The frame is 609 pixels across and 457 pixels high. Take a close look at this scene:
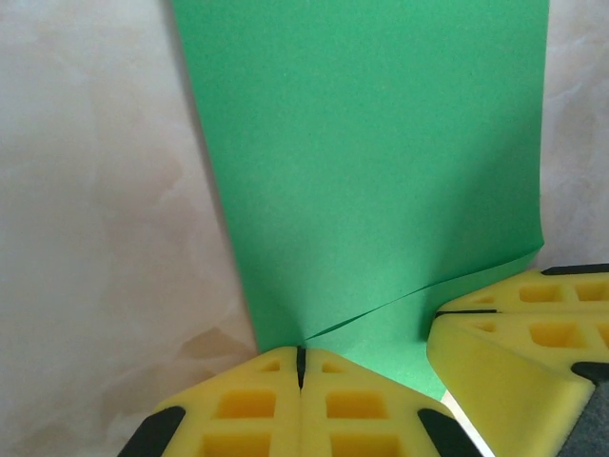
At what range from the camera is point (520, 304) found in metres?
0.101

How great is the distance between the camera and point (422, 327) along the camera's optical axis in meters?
0.110

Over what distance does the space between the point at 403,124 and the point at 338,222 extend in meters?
0.028

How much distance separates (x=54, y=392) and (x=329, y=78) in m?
0.084

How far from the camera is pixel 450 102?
0.092 meters

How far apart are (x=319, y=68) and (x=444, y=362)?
0.082 m

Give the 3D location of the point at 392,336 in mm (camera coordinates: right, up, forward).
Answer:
(27, -30, 106)

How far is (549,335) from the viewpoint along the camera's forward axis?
90 mm

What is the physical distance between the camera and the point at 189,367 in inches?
3.28

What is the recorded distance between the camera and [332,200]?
0.086 m

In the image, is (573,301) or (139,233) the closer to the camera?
(139,233)

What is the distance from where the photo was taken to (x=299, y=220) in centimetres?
8.4

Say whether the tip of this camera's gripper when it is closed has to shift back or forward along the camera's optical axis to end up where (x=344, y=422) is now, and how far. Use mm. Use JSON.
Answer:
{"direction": "back", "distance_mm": 33}

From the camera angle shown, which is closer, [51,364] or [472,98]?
[51,364]

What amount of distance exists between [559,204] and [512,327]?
56 mm

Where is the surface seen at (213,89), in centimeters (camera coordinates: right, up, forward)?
(-1.6, 2.6, 6.9)

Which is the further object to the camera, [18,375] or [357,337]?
[357,337]

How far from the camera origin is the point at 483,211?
0.107m

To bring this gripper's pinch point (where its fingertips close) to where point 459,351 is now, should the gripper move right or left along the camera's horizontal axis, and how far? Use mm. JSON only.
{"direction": "right", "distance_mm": 41}

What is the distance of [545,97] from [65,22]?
117 millimetres

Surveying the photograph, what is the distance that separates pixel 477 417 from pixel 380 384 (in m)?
0.038

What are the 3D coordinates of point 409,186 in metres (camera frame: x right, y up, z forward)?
(0.028, 0.011, 0.094)

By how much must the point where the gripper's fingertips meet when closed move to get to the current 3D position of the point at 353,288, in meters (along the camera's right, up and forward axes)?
(0.013, 0.020, 0.002)

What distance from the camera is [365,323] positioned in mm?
101

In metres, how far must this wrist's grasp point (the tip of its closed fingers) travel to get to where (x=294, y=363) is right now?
0.014
